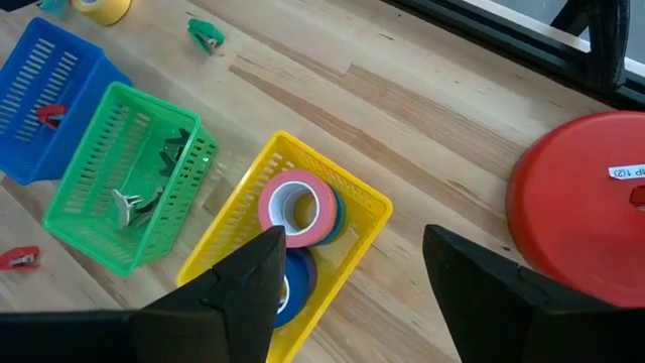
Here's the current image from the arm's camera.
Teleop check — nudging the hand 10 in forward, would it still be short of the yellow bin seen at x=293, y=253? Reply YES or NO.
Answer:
NO
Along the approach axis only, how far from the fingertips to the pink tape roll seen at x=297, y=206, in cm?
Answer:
Around 18.3 cm forward.
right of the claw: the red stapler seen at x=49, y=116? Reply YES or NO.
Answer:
NO
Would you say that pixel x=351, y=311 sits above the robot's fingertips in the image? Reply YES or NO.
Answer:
NO.
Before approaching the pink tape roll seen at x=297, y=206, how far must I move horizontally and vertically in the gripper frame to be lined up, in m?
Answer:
The in-plane displacement from the gripper axis to the pink tape roll seen at x=297, y=206 amounts to 0.040 m left and 0.073 m down.
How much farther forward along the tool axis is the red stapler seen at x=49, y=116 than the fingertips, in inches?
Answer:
Around 11.0 in to go.
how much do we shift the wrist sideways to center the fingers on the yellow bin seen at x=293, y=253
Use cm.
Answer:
Close to 3.9 cm left.
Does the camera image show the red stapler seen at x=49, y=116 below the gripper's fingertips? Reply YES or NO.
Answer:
NO.
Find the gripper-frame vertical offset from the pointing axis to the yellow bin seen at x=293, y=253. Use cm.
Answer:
The TCP, moving up or down in the gripper frame to center on the yellow bin seen at x=293, y=253, needs to go 9.1 cm down.
